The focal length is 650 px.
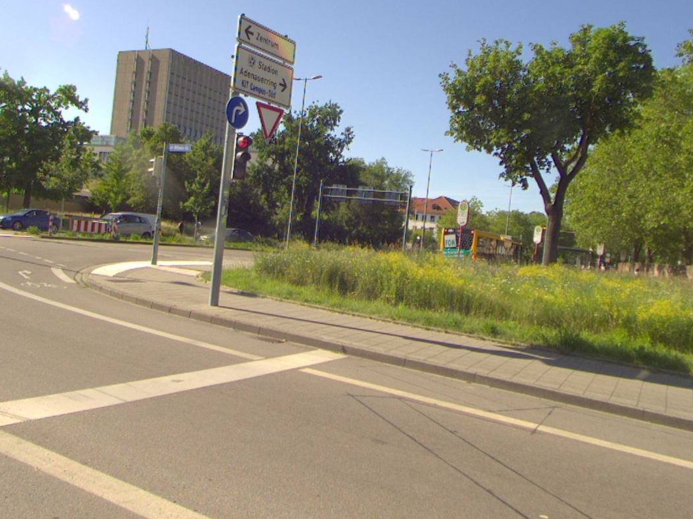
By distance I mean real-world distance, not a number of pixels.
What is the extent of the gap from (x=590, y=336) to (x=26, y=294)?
33.1ft

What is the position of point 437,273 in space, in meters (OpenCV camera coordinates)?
(2.06, 0.31, 15.21)

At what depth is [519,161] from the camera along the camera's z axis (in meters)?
25.7

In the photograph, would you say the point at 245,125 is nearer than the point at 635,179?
Yes

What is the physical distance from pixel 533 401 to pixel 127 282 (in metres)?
9.69

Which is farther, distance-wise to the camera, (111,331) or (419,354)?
(419,354)

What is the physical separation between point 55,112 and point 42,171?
12171 millimetres

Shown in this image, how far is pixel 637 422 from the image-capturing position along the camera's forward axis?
25.6ft

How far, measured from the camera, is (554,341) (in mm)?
11574

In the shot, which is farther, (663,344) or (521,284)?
(521,284)

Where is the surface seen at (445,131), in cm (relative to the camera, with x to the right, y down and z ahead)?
(409, -517, 2747)

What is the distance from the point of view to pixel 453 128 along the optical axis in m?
26.8

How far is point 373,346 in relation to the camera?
994cm

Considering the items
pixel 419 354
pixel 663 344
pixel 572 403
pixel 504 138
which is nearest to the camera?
pixel 572 403

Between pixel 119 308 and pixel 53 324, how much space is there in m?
2.32

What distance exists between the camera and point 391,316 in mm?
12936

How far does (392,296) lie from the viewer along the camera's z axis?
14356mm

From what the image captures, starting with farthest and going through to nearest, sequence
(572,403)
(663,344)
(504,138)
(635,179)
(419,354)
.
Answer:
(635,179) > (504,138) > (663,344) > (419,354) > (572,403)

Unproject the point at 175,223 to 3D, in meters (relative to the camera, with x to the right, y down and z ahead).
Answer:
(-17.92, -3.60, 66.19)

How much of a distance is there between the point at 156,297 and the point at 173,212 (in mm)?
58450

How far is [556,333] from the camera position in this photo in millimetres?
12203

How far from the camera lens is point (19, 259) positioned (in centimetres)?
1649

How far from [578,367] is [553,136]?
52.5 ft
